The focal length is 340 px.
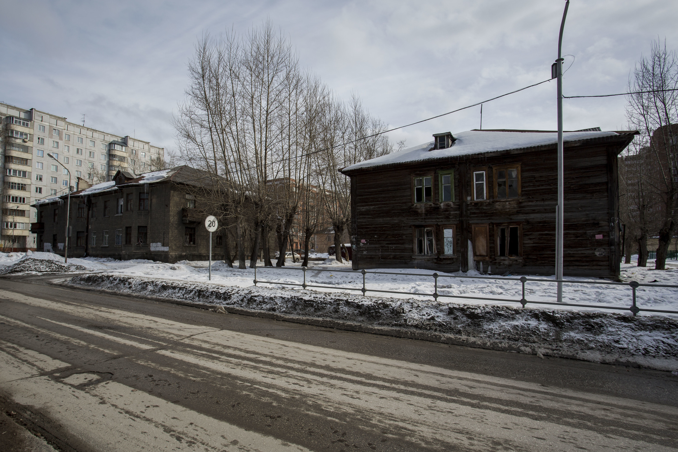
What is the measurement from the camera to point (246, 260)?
35375 millimetres

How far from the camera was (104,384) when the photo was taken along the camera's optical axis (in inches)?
169

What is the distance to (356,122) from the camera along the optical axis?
105 ft

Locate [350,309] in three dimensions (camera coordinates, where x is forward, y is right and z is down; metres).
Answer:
(8.84, 0.30, 2.14)

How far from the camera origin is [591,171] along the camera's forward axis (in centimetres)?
1606

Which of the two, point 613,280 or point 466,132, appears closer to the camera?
point 613,280

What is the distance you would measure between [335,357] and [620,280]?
1562cm

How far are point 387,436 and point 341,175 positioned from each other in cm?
2743

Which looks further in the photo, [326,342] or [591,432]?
[326,342]

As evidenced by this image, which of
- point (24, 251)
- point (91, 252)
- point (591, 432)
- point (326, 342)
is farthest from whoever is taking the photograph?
point (24, 251)

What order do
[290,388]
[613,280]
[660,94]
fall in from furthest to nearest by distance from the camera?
1. [660,94]
2. [613,280]
3. [290,388]

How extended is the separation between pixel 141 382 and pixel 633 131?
18.7m

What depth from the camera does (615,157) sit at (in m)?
15.9

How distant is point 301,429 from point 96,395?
2.57m

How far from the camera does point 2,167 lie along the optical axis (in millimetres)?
60406

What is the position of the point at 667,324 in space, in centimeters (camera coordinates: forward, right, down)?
(643, 615, 184)

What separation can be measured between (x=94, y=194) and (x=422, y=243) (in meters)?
34.8

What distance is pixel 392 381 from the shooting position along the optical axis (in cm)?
460

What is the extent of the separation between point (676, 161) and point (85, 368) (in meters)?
29.9

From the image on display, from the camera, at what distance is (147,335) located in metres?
6.86

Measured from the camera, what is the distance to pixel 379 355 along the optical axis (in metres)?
5.80

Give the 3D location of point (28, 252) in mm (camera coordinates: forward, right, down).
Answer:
(27266, -24638, 2105)

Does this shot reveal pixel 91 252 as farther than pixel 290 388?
Yes
